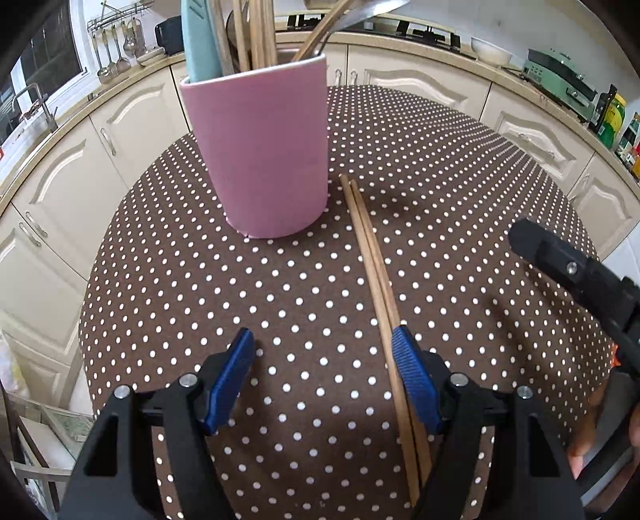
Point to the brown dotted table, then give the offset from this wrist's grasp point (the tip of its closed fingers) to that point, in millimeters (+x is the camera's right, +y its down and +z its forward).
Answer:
(459, 223), offset (102, -67, 28)

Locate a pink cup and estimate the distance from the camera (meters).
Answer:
(260, 152), 0.103 meters

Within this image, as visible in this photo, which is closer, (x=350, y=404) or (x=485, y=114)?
(x=350, y=404)

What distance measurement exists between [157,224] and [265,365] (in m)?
0.139

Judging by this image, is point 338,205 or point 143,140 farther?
point 143,140

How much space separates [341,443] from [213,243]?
0.452 ft

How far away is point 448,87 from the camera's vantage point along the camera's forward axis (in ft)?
1.474

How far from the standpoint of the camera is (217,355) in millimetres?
89

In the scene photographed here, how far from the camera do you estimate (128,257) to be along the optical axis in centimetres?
14.5

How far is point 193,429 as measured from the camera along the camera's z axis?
5.1 cm

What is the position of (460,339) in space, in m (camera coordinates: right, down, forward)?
(0.075, 0.038, 0.114)

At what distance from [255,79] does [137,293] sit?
14.3 centimetres

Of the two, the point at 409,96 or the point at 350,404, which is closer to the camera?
the point at 350,404

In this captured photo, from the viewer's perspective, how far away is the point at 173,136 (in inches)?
34.13

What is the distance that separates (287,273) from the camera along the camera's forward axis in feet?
0.451

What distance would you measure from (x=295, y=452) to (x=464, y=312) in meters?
0.116

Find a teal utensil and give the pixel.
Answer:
(198,36)

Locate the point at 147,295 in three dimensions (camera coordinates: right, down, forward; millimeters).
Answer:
(-112, 17, 129)

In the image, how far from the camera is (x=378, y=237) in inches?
5.90

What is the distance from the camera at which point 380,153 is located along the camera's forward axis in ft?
0.662
